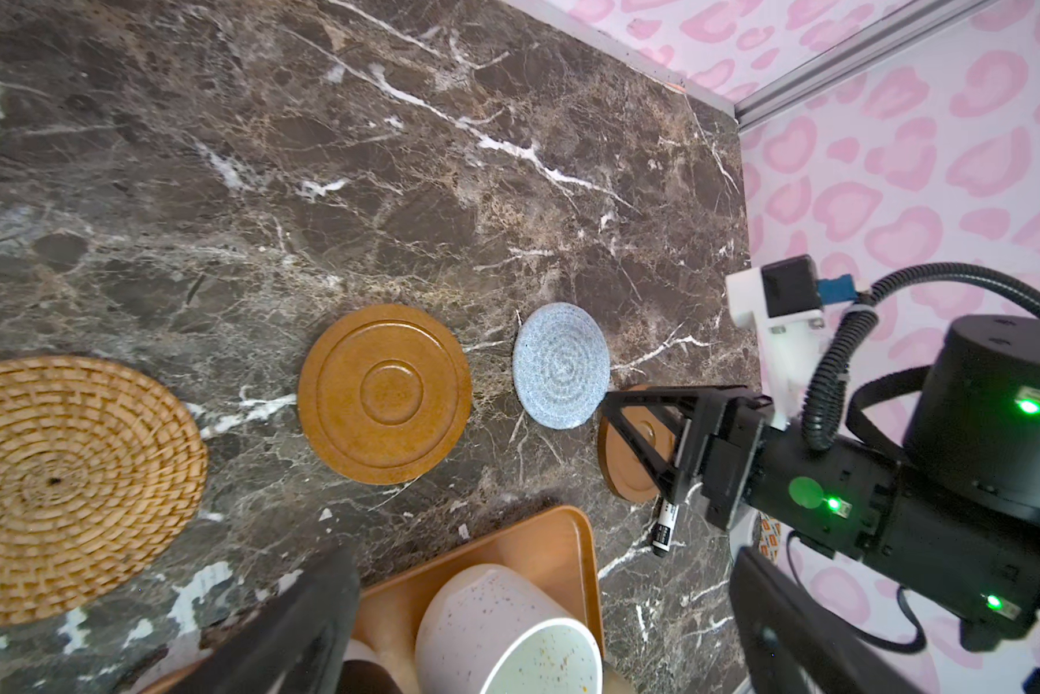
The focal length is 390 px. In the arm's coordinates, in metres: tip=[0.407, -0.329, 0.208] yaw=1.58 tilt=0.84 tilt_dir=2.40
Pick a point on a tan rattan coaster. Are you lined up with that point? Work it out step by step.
Tan rattan coaster: pixel (101, 449)
Spot straight below the gripper: (362, 460)
Error right in the picture ≈ -0.113 m
Error up in the picture ≈ 0.015 m
Picture right, in the arm's axes = (cos(yaw), sin(yaw)) = (cos(1.58), sin(1.58)) = (-0.009, 1.000)
Picture up, in the arm's axes = (-sin(yaw), cos(yaw)) = (-1.000, -0.009)
Move = error right · picture right + error up · picture up = -0.113 · (-0.009, 1.000) + 0.015 · (-1.000, -0.009) = (-0.014, -0.113) m
New position = tip + move = (0.407, -0.329) + (-0.014, -0.113) = (0.393, -0.442) m
Distance to move = √((-0.014)² + (-0.113)²) = 0.114 m
Lined up (within 0.02 m)? 0.114 ≥ 0.02, so no
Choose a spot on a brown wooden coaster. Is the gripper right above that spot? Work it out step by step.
Brown wooden coaster: pixel (383, 391)
Spot straight below the gripper: (362, 460)
Error right in the picture ≈ 0.011 m
Error up in the picture ≈ 0.040 m
Picture right, in the arm's axes = (cos(yaw), sin(yaw)) = (cos(1.58), sin(1.58)) = (-0.009, 1.000)
Picture up, in the arm's axes = (-sin(yaw), cos(yaw)) = (-1.000, -0.009)
Move = error right · picture right + error up · picture up = 0.011 · (-0.009, 1.000) + 0.040 · (-1.000, -0.009) = (-0.040, 0.011) m
New position = tip + move = (0.407, -0.329) + (-0.040, 0.011) = (0.367, -0.318) m
Distance to move = √((-0.040)² + 0.011²) = 0.041 m
Lined up (within 0.02 m)? 0.041 ≥ 0.02, so no
